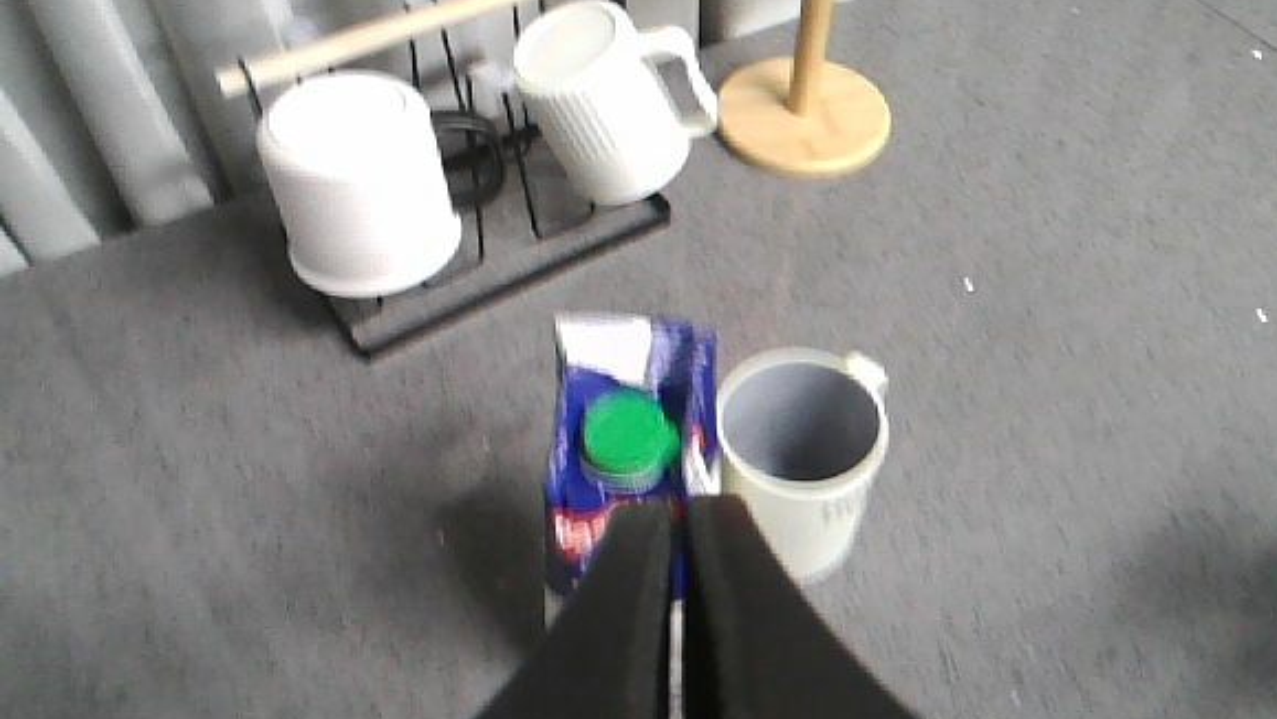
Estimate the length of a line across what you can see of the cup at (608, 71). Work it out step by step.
Physical size ~ 12.0 cm
Endpoints: (574, 3), (665, 185)
Size in the image = sqrt((665 - 574)**2 + (185 - 3)**2) = 203 px
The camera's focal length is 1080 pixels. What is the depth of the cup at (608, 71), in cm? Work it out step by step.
Depth = focal length * physical size / size in the image = 1080 * 12.0 / 203 = 63.8 cm
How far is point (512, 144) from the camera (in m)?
0.755
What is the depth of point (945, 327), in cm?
67.3
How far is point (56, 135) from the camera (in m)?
0.678
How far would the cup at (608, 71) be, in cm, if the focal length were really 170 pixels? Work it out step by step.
Depth = focal length * physical size / size in the image = 170 * 12.0 / 203 = 10.0 cm
